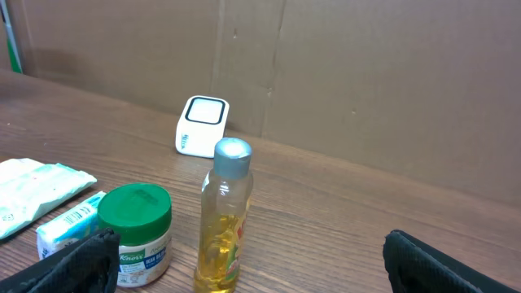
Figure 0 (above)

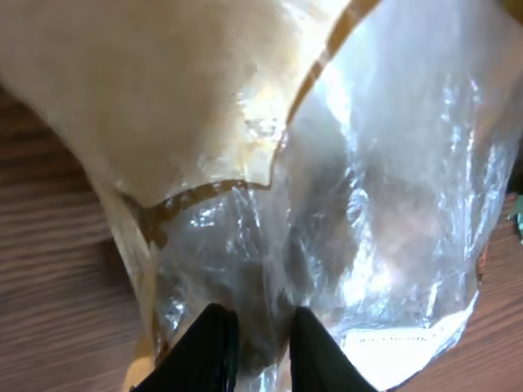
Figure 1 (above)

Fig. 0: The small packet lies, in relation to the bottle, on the left side of it in the image.
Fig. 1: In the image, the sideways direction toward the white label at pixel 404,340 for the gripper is right.
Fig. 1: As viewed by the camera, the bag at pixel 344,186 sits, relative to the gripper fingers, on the right.
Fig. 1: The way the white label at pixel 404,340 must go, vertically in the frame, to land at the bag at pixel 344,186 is up.
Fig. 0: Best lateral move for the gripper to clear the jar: right.
